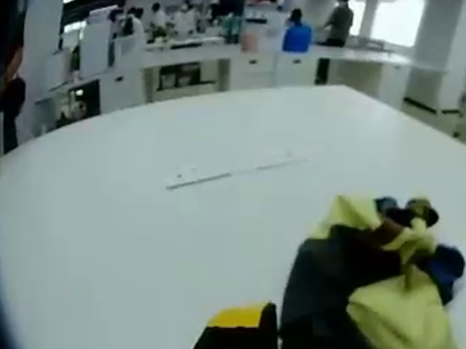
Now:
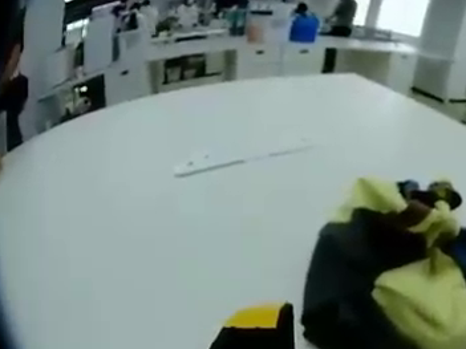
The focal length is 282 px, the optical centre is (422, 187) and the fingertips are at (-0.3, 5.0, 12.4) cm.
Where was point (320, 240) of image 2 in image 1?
[299, 256]
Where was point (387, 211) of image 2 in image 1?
[363, 228]
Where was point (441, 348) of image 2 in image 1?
out of view
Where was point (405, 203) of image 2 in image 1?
[380, 221]
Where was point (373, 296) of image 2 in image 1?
[347, 312]
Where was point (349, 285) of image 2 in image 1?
[324, 301]
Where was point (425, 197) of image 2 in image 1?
[401, 214]
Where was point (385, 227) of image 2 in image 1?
[361, 244]
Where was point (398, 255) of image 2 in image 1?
[373, 272]
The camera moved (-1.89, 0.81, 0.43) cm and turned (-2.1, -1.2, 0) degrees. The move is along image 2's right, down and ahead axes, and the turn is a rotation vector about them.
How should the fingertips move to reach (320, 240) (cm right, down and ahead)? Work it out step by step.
In image 1: (299, 256)
Lens distortion: too large to triangulate
Estimated depth: about 27.5 cm
Right of the camera: about -10.5 cm
Down from the camera: about 5.5 cm
Offset = (right, down, depth) - fingertips = (-10.5, 5.5, 27.5) - (-0.3, 5.0, 12.4) = (-10.2, 0.5, 15.1) cm
If I closed now, would that point be between the fingertips? no
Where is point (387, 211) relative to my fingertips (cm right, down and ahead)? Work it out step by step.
In image 1: (363, 228)
Lens distortion: small
Without the rotation = (363, 228) rotated by (2.1, 1.2, 0) degrees = (369, 217)
Shift in x = 369 - 387 = -18 px
Pixels from centre = 369 - 422 = -53 px
Depth = (focal length * move right - pixels from centre * move ahead) / shift = (282 * (-1.89) - (-53) * 0.43) / (-18) = (-532.98 - (-22.79)) / (-18) = -510.19 / (-18) = 28.3 cm
Right of the camera = (x - centre x) * depth / focal length = (387 - 422) * 28.3 / 282 = -3.5 cm
Down from the camera = (y - centre y) * depth / focal length = (211 - 187) * 28.3 / 282 = 2.4 cm
Offset = (right, down, depth) - fingertips = (-3.5, 2.4, 28.3) - (-0.3, 5.0, 12.4) = (-3.2, -2.6, 15.9) cm
If I closed now, would that point be between the fingertips? no
